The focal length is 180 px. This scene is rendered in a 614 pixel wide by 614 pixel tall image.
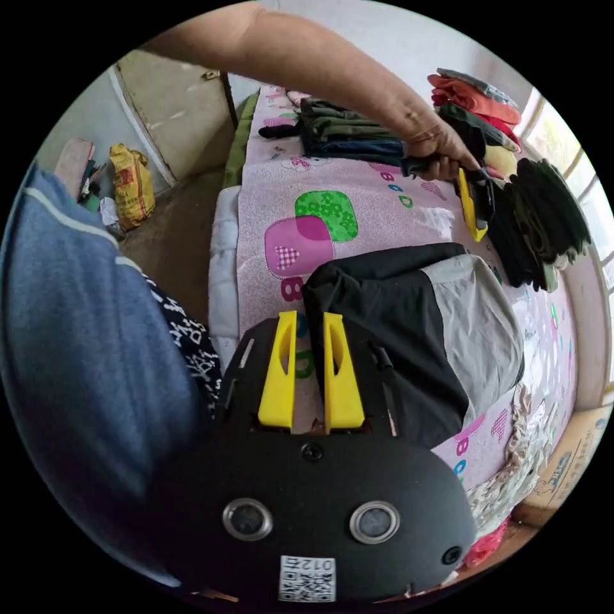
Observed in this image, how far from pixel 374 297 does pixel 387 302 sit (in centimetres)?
2.5

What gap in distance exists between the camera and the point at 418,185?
47.2 cm

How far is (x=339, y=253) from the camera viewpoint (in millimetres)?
380

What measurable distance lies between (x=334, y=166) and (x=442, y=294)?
510mm

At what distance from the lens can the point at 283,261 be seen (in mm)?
367

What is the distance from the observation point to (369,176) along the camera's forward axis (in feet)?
1.516

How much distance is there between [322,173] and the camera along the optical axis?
449 mm

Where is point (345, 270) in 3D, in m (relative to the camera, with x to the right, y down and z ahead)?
(0.055, -0.062, 0.258)

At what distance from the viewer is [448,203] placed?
46.2 cm

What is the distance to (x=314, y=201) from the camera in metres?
0.410

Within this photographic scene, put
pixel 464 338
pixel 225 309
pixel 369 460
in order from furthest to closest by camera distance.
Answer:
pixel 225 309 → pixel 464 338 → pixel 369 460

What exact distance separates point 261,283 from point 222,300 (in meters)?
0.089

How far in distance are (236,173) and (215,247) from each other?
29.7 cm

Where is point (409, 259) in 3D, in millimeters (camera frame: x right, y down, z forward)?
(182, -95, 282)

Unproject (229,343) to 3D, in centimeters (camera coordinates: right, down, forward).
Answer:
(-15.1, 5.9, 32.5)

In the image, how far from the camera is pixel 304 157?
47.1 centimetres

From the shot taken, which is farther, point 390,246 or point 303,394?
point 390,246

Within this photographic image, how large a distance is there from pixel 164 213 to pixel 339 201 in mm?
1982

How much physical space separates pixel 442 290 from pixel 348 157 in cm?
56.2

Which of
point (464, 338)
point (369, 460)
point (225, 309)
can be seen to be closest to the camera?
point (369, 460)

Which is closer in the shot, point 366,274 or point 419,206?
point 366,274

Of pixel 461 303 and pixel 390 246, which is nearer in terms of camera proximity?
pixel 461 303

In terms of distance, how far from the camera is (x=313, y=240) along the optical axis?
38.4 centimetres
